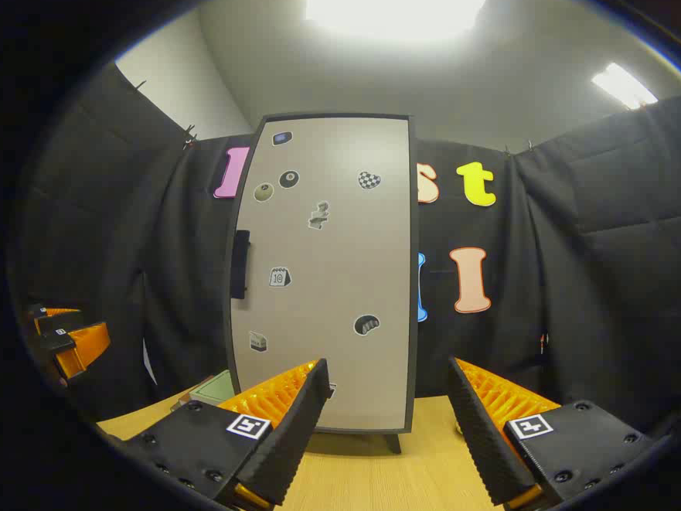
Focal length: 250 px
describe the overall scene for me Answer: A wide-angle view looks across a light wood tabletop at an upright grey panel with a dark frame, a black handle and several stickers. Black curtains hang behind it with colorful letter cutouts on them, and bright lights shine from the ceiling. Two orange-and-black gripper fingers reach in from the bottom.
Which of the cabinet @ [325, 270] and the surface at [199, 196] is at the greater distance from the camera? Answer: the surface at [199, 196]
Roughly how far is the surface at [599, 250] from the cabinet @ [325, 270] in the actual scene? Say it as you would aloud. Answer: eighty-six centimetres
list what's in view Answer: A grey cabinet-like panel with stickers, colorful letter cutouts, black curtains, a wooden tabletop, ceiling lights and orange-and-black gripper fingers.
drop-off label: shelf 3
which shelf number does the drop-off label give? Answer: The label gives shelf 3.
